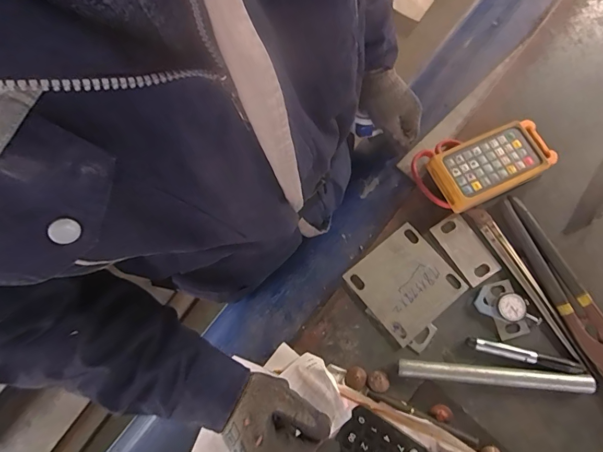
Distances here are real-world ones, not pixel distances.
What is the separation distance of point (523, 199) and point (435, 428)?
1.110 ft

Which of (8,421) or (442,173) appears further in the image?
(8,421)

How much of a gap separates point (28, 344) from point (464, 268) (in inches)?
19.19

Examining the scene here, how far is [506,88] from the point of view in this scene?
612mm

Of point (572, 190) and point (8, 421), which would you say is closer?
point (572, 190)

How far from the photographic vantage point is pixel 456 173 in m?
0.523

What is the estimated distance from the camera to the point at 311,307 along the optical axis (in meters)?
0.545

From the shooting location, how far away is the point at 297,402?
390 millimetres

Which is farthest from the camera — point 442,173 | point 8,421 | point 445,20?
point 445,20

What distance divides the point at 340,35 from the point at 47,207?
0.670 ft

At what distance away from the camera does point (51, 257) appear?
0.213 m

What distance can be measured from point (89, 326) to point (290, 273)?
26.9 cm

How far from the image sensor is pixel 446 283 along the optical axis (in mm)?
523

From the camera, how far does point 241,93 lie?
20.1 centimetres

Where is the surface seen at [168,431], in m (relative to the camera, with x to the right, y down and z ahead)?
(-0.169, 0.266, 0.527)

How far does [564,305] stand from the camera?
0.491m

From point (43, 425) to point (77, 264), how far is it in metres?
1.420

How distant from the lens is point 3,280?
0.213 meters

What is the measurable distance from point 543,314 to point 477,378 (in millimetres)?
128

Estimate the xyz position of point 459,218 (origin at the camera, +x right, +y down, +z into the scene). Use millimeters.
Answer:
(229, -10, 548)

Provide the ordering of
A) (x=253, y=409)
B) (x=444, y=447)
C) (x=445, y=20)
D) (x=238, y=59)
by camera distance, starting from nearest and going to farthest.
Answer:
(x=238, y=59) < (x=253, y=409) < (x=444, y=447) < (x=445, y=20)

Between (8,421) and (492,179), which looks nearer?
(492,179)

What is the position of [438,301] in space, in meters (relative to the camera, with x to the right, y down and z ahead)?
(0.187, 0.103, 0.517)
